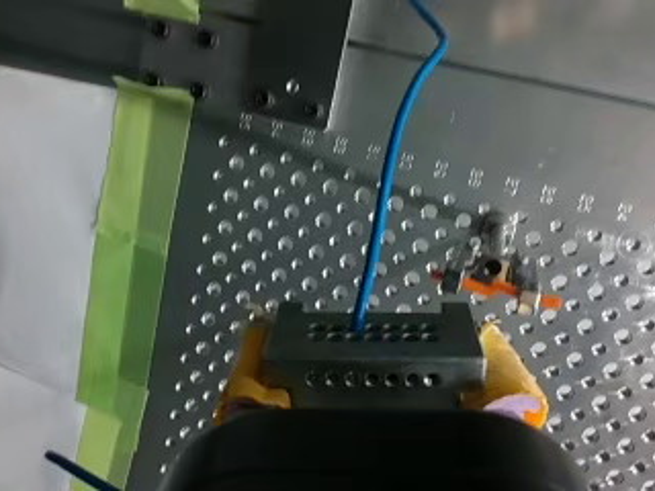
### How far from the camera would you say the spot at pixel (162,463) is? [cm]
The depth is 41.9 cm.

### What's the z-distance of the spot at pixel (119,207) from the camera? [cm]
The depth is 40.1 cm.

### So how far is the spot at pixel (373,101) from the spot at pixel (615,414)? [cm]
I'd say 22.3 cm.

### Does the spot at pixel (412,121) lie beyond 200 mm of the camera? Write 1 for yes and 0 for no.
1

